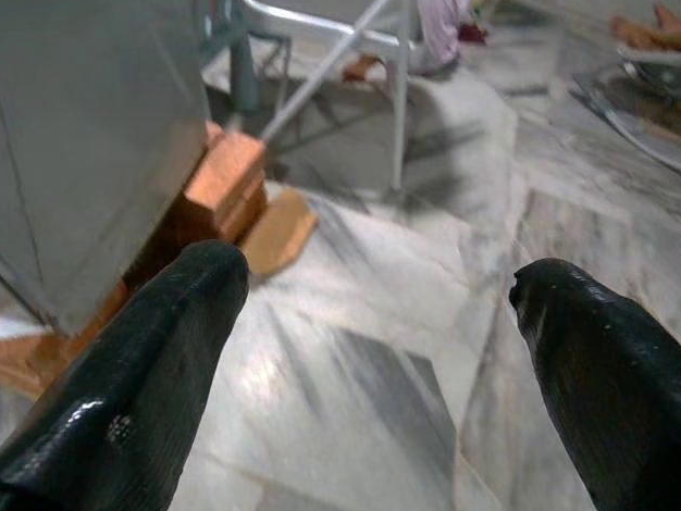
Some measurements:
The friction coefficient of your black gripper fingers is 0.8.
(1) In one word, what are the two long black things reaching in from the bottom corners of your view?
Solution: Fingers
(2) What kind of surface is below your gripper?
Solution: It is a grey and white marble-like floor.
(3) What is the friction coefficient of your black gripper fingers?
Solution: It is 0.8.
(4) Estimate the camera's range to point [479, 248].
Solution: 42.2 inches
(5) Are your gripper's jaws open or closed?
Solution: My gripper's jaws are open, with a wide gap between them.
